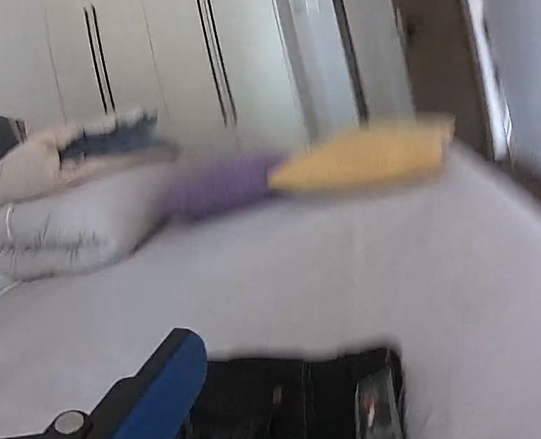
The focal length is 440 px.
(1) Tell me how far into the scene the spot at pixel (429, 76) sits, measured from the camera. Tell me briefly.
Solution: Close to 2.38 m.
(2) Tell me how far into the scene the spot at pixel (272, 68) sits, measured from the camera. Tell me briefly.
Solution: Close to 2.57 m.
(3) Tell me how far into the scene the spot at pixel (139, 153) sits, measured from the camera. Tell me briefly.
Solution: Close to 1.35 m.
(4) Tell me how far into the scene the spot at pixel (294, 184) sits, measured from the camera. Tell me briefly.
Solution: Close to 1.05 m.
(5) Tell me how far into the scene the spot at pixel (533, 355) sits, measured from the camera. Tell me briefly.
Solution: Close to 0.34 m.
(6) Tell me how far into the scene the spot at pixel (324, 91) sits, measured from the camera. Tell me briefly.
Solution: Close to 2.90 m.
